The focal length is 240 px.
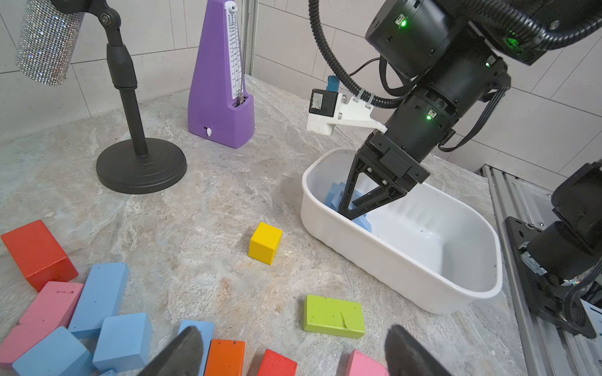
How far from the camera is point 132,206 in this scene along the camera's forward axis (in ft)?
0.965

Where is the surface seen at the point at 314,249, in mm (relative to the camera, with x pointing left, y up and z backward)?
(-16, -74, -306)

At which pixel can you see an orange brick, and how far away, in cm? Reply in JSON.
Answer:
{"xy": [223, 370], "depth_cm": 18.2}

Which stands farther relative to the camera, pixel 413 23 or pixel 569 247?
pixel 569 247

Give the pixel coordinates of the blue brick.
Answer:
(208, 338)

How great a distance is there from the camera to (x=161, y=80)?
528mm

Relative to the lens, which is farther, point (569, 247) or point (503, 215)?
point (503, 215)

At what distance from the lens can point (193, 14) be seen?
0.537 meters

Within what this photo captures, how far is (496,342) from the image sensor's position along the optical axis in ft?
0.889

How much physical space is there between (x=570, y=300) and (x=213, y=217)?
45.8 cm

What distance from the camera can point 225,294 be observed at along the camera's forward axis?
0.240 metres

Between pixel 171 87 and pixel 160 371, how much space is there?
0.611 m

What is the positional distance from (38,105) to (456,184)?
0.746m

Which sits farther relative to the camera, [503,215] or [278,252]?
[503,215]

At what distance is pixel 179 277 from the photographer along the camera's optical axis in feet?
0.796

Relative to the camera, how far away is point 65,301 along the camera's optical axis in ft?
0.635

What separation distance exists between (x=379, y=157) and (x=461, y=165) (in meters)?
0.473

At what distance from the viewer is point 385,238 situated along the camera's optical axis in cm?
34.5

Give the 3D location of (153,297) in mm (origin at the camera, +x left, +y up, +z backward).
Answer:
(140, -97, -224)
